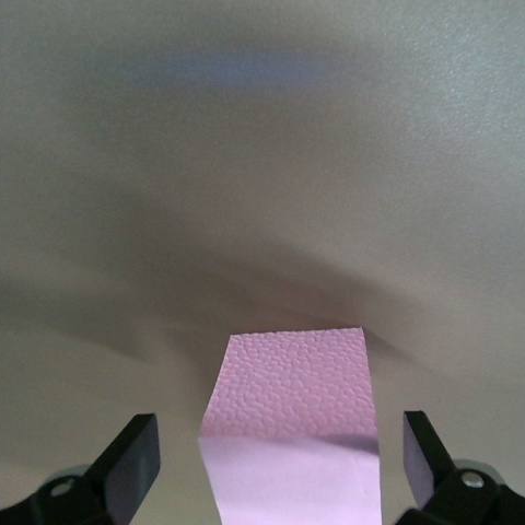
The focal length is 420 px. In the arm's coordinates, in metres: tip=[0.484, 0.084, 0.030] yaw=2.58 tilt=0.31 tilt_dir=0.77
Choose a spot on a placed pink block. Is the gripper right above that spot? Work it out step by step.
Placed pink block: at (289, 440)
Where the gripper would land: (282, 418)
Offset right in the picture ≈ 0.006 m
Offset up in the picture ≈ 0.018 m (measured parallel to the ground, though from here the point appears below the landing spot)
Picture right, in the arm's axes = (cos(yaw), sin(yaw)) = (cos(2.58), sin(2.58)) = (-0.846, 0.533)
Picture up, in the arm's axes = (-sin(yaw), cos(yaw)) = (-0.533, -0.846)
Move = offset right × picture right + offset up × picture up = 0.006 × (-0.846, 0.533) + 0.018 × (-0.533, -0.846) = (-0.015, -0.012) m
Target = tip + move = (0.484, 0.084) + (-0.015, -0.012) = (0.469, 0.072) m
Distance to move = √((-0.015)² + (-0.012)²) = 0.019 m
Lined up (within 0.02 m)? 0.019 < 0.02, so yes
